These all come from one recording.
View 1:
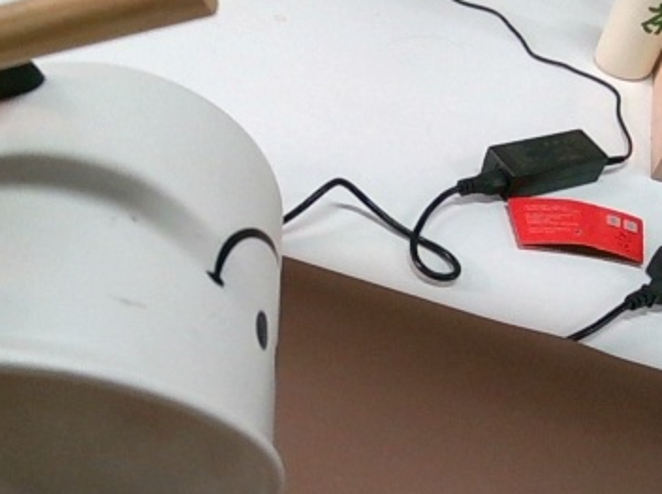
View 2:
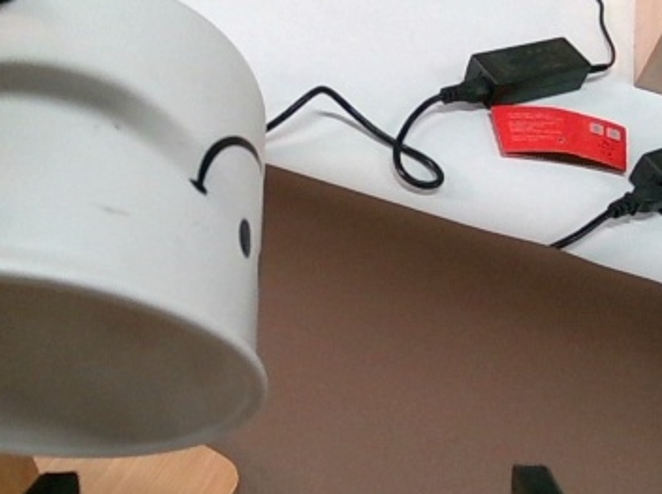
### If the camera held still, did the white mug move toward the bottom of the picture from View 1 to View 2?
No.

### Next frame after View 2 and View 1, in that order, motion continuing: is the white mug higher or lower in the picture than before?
Lower.

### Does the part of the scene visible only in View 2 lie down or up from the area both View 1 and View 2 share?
Down.

